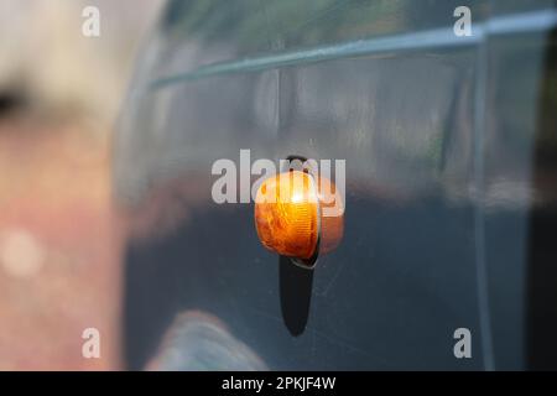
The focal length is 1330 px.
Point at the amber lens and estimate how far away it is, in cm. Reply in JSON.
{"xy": [287, 214], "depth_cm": 86.3}
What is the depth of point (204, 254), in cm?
101.9
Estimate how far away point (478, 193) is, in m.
0.74
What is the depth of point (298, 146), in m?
0.91
